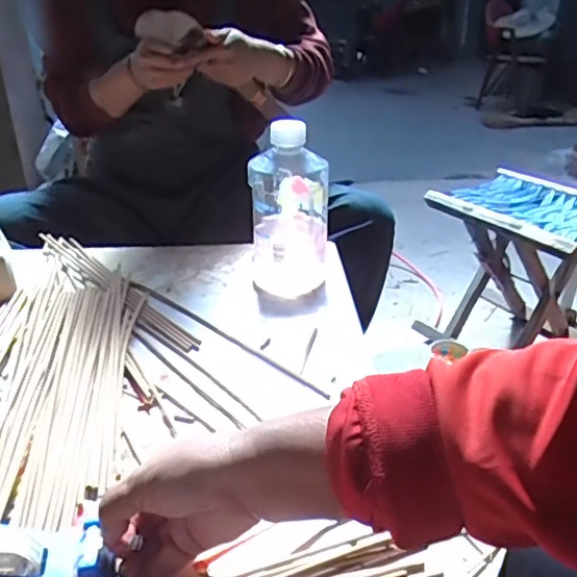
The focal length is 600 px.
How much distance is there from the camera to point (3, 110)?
1.847 m

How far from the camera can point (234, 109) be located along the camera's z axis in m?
1.107

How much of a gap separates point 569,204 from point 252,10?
0.666 metres

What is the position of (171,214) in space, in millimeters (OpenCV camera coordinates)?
(-206, -131, 1054)

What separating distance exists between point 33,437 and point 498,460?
1.250 ft

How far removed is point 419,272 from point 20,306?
1.176m

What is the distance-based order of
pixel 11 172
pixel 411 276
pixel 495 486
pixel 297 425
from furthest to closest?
pixel 11 172 → pixel 411 276 → pixel 297 425 → pixel 495 486

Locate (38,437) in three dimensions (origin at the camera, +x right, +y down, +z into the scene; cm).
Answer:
(-20.9, 12.4, 50.0)

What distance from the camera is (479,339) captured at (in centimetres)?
142.1

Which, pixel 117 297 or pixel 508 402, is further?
pixel 117 297

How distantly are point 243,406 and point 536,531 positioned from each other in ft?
0.989

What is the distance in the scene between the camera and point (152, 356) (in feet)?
2.004

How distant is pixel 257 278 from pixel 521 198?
606mm

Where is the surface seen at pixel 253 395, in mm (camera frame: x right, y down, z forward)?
(-32, 99, 557)

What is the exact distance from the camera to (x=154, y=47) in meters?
0.894

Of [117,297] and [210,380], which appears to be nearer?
[210,380]

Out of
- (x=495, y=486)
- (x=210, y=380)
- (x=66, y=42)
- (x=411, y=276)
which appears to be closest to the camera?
(x=495, y=486)

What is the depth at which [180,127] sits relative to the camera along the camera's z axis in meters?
1.045

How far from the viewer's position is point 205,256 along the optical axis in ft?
2.708

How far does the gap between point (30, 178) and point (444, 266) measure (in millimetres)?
1349

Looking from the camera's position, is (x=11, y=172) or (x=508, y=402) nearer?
(x=508, y=402)

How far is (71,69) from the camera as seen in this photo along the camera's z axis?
39.41 inches

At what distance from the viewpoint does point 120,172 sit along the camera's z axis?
42.94 inches
